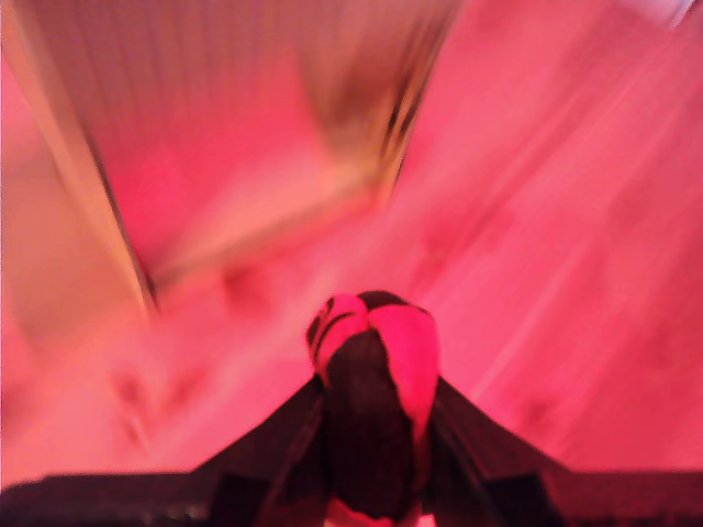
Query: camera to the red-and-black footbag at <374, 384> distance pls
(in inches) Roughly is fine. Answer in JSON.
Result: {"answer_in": 4}
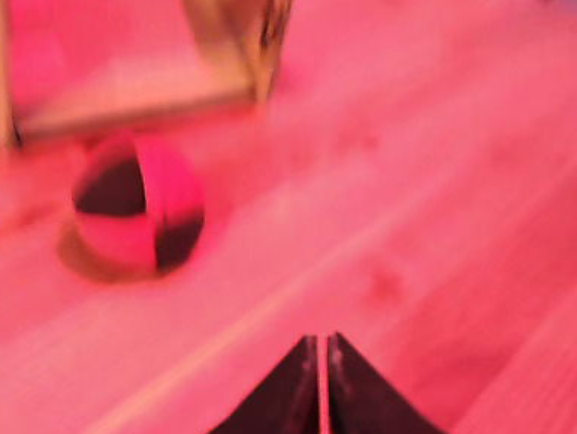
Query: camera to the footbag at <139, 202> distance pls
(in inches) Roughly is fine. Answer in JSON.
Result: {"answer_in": 11}
